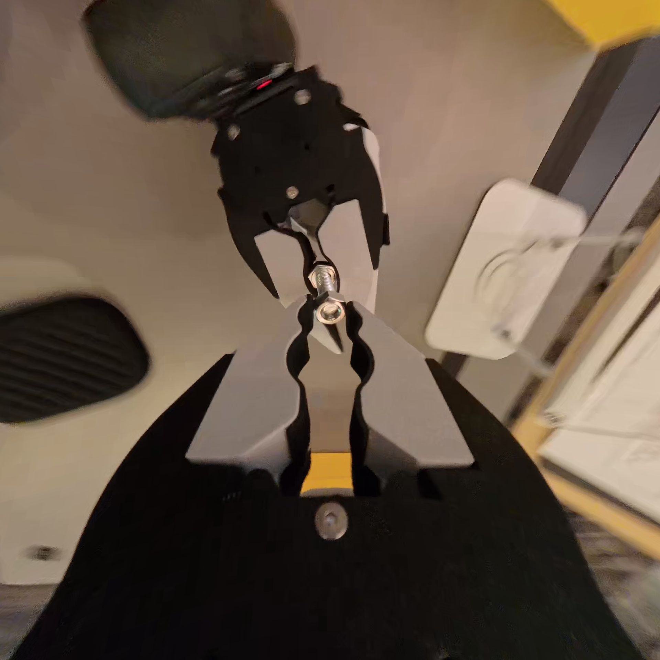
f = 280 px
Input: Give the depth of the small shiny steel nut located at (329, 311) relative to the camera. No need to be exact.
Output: 15 cm.
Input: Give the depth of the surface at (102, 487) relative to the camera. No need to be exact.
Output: 39 cm.
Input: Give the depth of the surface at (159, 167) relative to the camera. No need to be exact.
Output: 26 cm.
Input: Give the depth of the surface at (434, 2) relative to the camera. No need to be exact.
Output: 25 cm.
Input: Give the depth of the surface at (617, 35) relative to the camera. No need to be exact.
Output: 27 cm.
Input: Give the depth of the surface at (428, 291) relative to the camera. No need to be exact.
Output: 37 cm.
